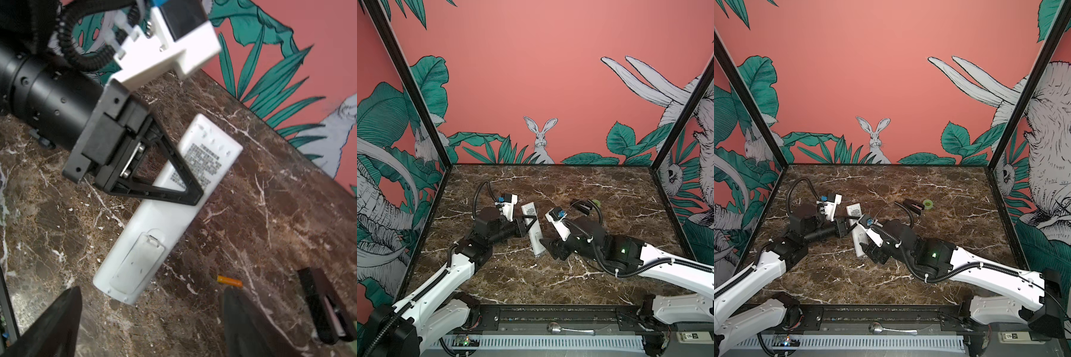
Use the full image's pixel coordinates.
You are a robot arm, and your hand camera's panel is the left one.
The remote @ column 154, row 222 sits 0.090 m from the gripper's fingertips.
